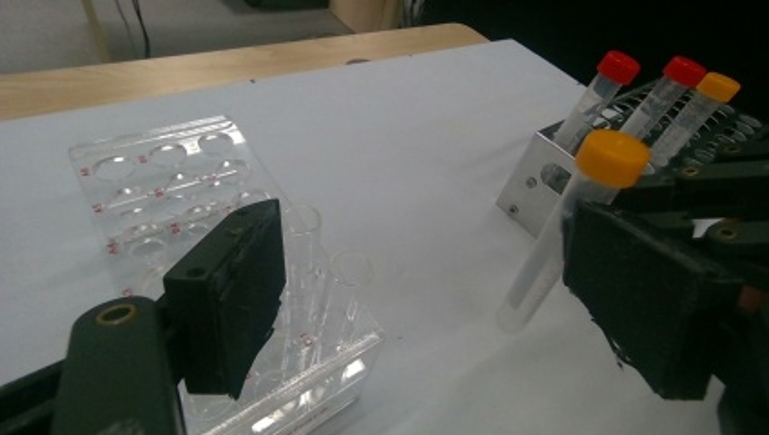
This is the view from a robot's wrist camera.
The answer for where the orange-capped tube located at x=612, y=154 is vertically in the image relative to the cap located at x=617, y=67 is down.
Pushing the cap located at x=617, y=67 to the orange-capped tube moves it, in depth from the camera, closer
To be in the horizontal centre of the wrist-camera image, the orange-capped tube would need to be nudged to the left.
